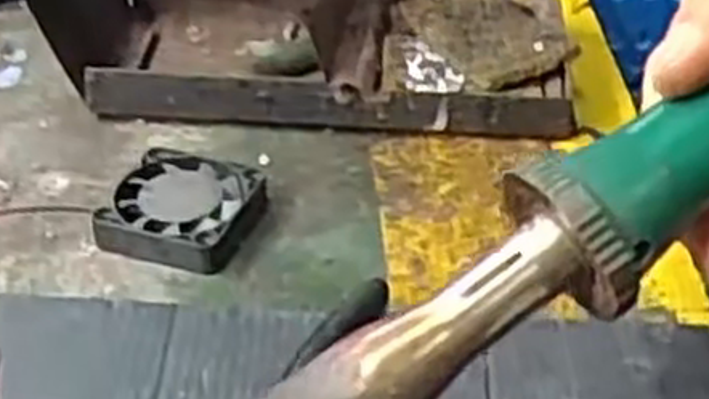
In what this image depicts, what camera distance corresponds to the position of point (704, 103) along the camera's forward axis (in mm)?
228

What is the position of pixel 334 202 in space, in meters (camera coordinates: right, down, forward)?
(-0.006, 0.001, 0.386)

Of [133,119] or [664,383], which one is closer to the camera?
[664,383]

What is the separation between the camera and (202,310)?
0.34m

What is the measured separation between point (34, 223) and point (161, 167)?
0.04 m

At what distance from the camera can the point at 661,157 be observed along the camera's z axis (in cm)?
22.7

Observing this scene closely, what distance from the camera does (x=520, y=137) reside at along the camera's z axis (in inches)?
16.10

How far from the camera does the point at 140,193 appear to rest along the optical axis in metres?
0.37

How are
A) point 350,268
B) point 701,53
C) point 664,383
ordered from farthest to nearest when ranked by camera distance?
point 350,268 → point 664,383 → point 701,53

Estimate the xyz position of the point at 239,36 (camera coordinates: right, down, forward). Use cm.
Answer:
(-4.3, -6.1, 46.3)

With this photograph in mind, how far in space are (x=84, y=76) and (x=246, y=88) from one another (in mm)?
53

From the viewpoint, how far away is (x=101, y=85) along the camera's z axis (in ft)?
1.34

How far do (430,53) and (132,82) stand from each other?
0.10m

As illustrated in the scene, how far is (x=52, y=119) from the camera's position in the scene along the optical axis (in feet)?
1.37

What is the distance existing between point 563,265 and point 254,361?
0.12 m

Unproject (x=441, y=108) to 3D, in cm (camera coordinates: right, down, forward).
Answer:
(2.9, -3.0, 40.3)

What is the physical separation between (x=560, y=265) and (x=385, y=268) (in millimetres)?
142

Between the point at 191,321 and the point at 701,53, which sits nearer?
the point at 701,53

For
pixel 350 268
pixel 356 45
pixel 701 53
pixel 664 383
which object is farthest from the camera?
pixel 356 45

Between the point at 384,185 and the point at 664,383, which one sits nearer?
the point at 664,383

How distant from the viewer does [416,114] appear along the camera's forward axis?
1.334ft

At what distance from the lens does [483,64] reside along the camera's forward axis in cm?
41.2

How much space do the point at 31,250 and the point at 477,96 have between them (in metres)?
0.15
